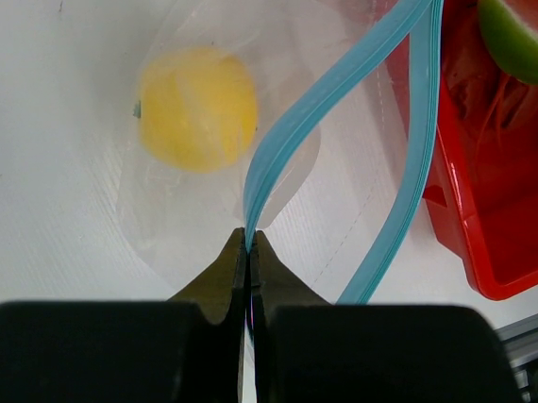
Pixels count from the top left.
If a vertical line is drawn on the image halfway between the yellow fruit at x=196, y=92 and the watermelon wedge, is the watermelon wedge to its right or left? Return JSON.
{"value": "right"}
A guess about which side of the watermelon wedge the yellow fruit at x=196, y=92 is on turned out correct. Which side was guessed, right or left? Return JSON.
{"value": "left"}
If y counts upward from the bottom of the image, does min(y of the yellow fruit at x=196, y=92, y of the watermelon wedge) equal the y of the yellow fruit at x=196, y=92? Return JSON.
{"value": "yes"}
